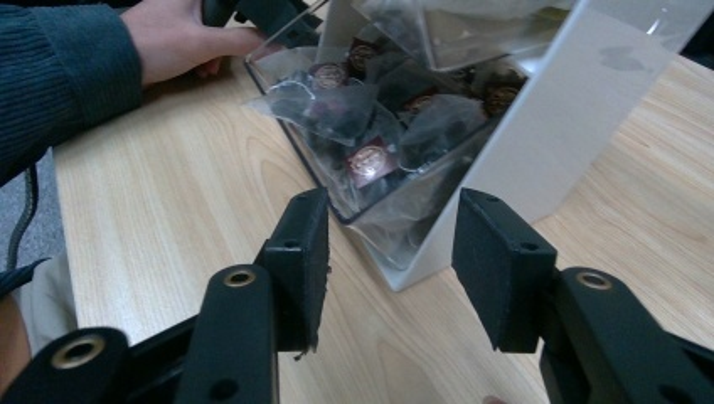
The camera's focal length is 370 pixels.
Question: Camera distance of pixel <268, 312>, in centimeters?
Answer: 6.2 cm

Question: what depth is pixel <125, 61> at
Give it in centimeters.
Answer: 25.2 cm

Question: From where this photo was taken, how far away is pixel <659, 174>, in centimeters?
Answer: 28.1 cm

Question: I'm trying to figure out if pixel <620, 226> or pixel <682, 135> is closer to the camera. Which?
Answer: pixel <620, 226>

Question: i need the depth for pixel <622, 86>
Give it in centimeters.
Answer: 15.5 cm

Question: What's the length of the vector from pixel <125, 61> to pixel <620, 226>, in centimeters?
Answer: 35.7 cm

Question: Could you work out the distance between pixel <682, 135> and pixel <610, 46>, in centimeters?
Answer: 27.3 cm

